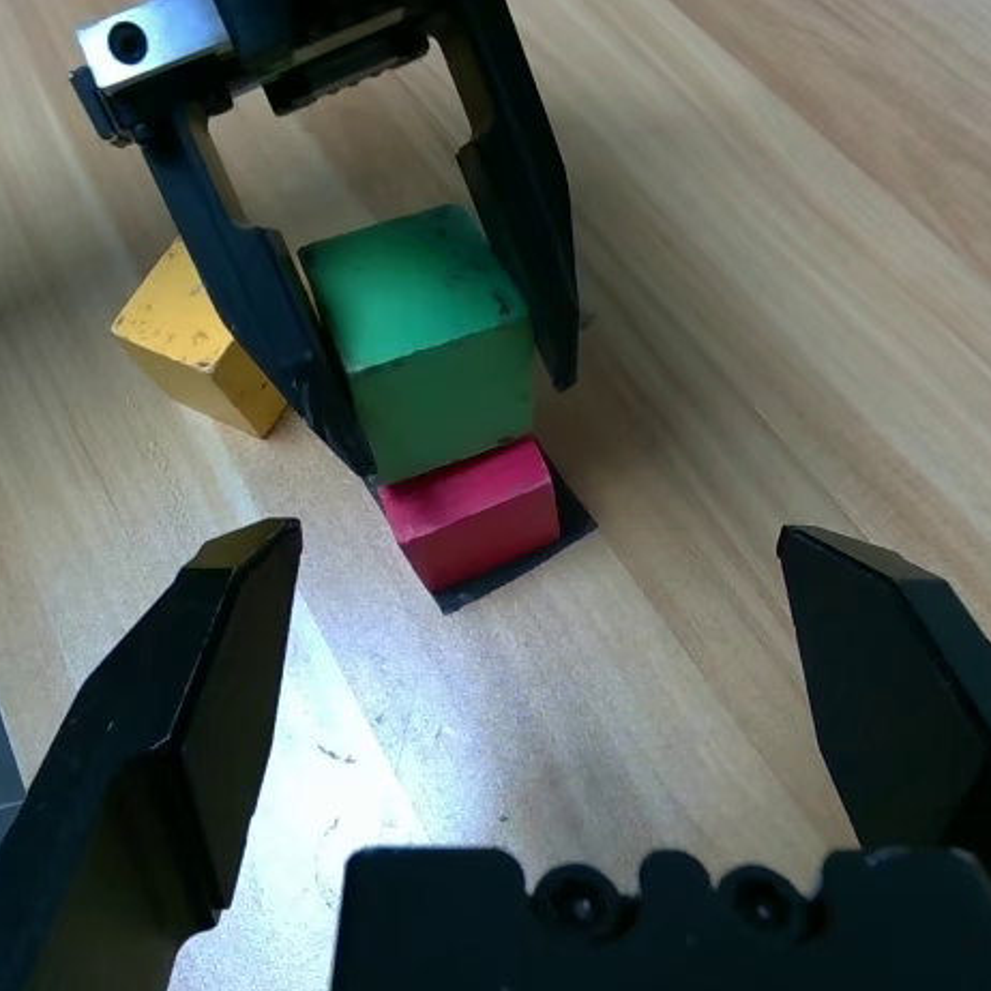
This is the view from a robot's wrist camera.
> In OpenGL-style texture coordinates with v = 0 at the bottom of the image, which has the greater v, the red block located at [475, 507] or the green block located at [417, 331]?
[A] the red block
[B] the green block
B
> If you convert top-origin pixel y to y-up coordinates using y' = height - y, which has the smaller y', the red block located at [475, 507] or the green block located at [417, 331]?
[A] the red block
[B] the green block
A
